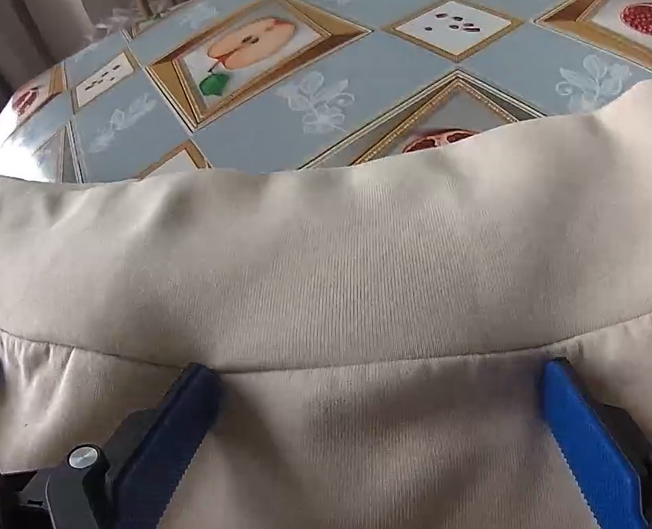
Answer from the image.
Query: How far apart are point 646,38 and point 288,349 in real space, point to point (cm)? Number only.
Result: 26.7
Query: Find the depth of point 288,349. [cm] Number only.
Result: 11.0
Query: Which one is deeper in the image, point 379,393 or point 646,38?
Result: point 646,38
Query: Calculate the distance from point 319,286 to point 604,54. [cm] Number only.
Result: 21.3
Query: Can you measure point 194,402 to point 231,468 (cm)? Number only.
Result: 2.0
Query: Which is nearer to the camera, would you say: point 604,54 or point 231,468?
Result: point 231,468
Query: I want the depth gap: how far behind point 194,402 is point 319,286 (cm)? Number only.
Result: 2.0
